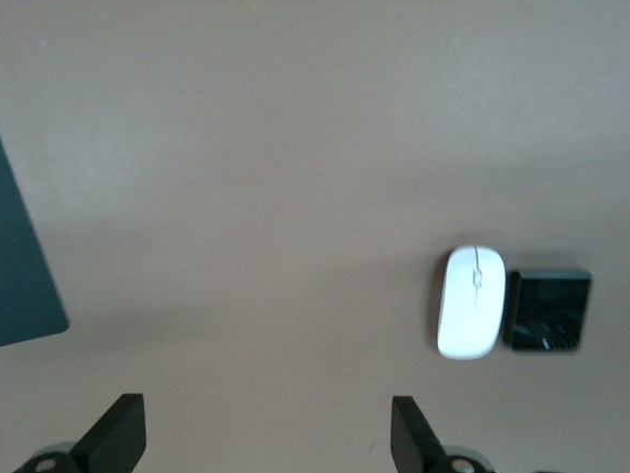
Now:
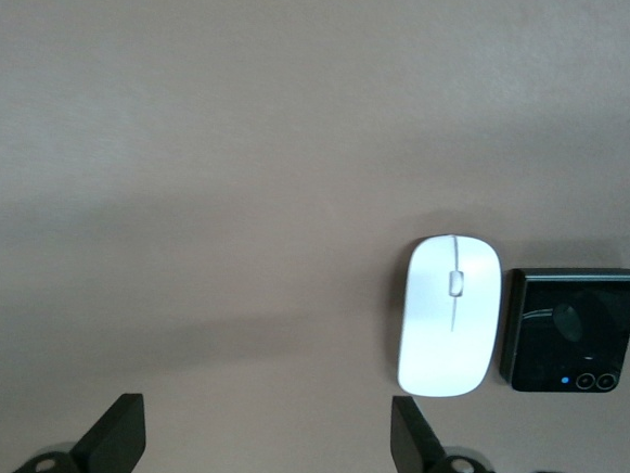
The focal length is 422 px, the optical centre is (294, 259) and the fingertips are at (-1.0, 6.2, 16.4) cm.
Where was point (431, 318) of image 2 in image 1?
[461, 302]
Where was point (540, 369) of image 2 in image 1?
[530, 338]
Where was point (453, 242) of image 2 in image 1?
[475, 251]
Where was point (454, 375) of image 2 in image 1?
[475, 342]
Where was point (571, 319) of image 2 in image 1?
[550, 304]
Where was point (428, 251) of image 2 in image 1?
[459, 257]
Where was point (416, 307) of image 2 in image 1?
[451, 296]
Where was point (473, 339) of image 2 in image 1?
[487, 316]
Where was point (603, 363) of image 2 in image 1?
[571, 335]
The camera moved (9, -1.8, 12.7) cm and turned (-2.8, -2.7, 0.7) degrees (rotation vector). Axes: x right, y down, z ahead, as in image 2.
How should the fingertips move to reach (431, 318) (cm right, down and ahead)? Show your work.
Match in image 1: (461, 302)
Lens distortion: small
Without the rotation = (461, 302) rotated by (2.8, 2.7, -0.7) degrees = (484, 280)
Disparity in x = 484 − 431 = 53 px
Pixels from centre = 484 − 294 = 190 px
Depth = (focal length × move right − pixels from centre × move ahead) / disparity = (422 × 9 − 190 × 12.7) / 53 = (3798 − 2413) / 53 = 1385 / 53 = 26.1 cm
Right of the camera = (x − centre x) × depth / focal length = (431 − 294) × 26.1 / 422 = 8.5 cm
Down from the camera = (y − centre y) × depth / focal length = (318 − 259) × 26.1 / 422 = 3.6 cm
Offset = (right, down, depth) − fingertips = (8.5, 3.6, 26.1) − (-1.0, 6.2, 16.4) = (9.5, -2.6, 9.7) cm
If I closed now, would that point be between the fingertips? no
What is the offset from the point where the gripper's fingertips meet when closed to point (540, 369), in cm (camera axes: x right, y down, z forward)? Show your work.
Match in image 1: (530, 338)
Lens distortion: small
Without the rotation = (530, 338) rotated by (2.8, 2.7, -0.7) degrees = (556, 316)
Disparity in y = 316 − 369 = -53 px
Pixels from centre = 316 − 259 = 57 px
Depth = (focal length × move down − pixels from centre × move ahead) / disparity = (422 × (-1.8) − 57 × 12.7) / (-53) = (-759.6 − 723.9) / (-53) = -1483.5 / (-53) = 28.0 cm
Right of the camera ≈ 16.6 cm
Down from the camera ≈ 7.3 cm
Offset = (right, down, depth) − fingertips = (16.6, 7.3, 28.0) − (-1.0, 6.2, 16.4) = (17.6, 1.1, 11.6) cm
If I closed now, would that point be between the fingertips? no
